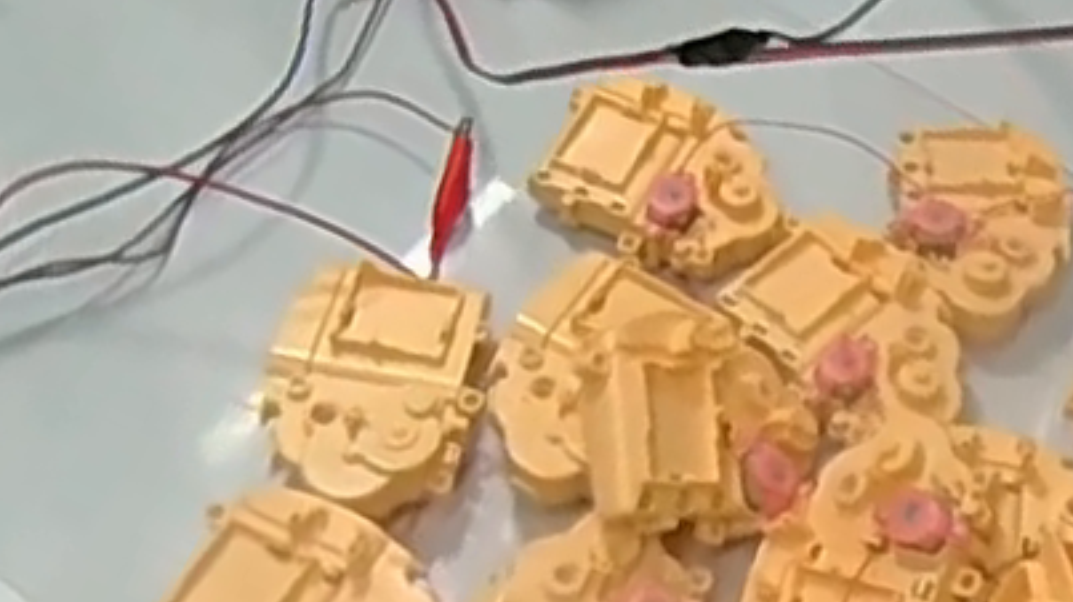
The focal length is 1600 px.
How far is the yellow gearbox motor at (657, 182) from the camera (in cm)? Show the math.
Edges: (562, 127), (780, 236)
Actual span ≈ 9.9 cm
Apparent span = √((780 − 562)² + (236 − 127)²) = 244 px
Distance from the camera = focal length × actual span / apparent span = 1600 × 9.9 / 244 = 64.9 cm
